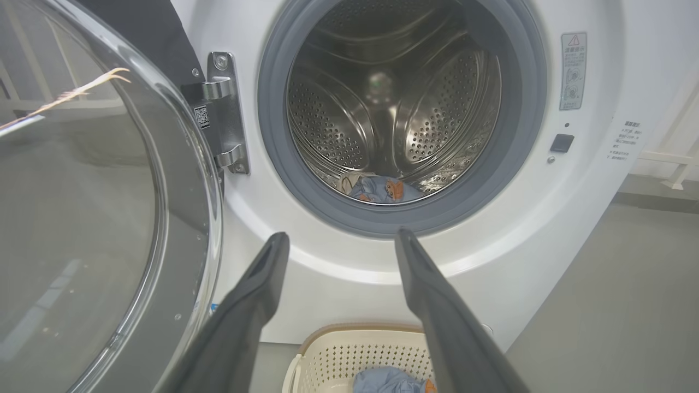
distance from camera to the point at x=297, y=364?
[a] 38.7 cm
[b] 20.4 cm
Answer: a
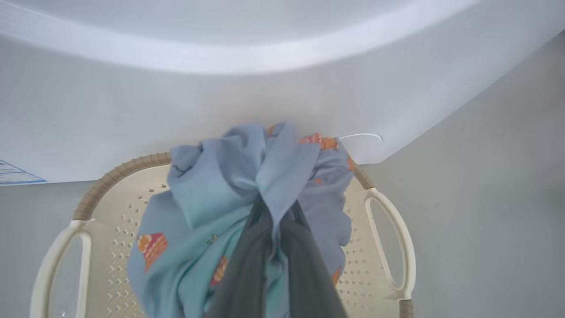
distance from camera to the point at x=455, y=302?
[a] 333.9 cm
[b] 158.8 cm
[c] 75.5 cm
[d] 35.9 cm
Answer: d
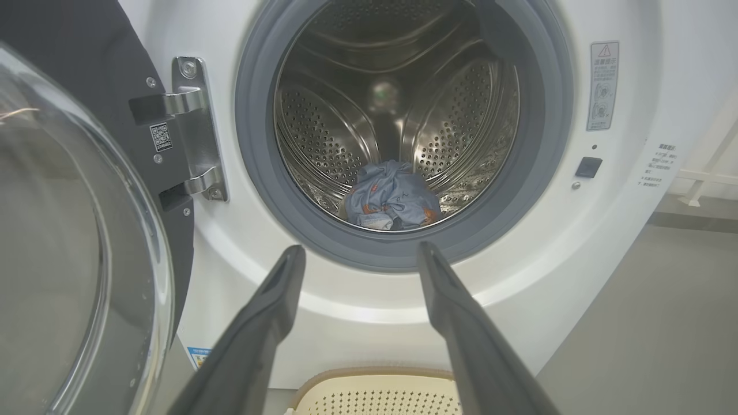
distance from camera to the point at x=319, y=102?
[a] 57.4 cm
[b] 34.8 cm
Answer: a
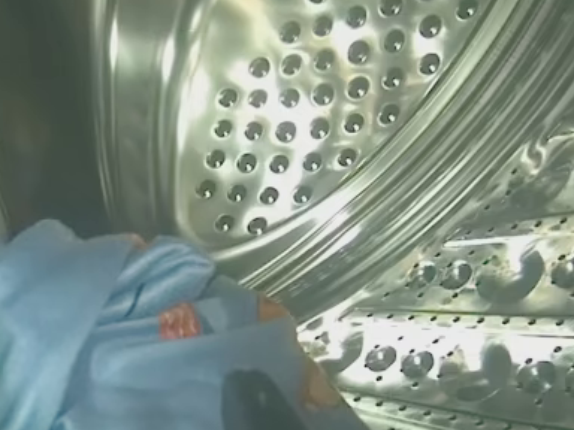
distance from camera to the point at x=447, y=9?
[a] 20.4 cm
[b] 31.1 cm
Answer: b
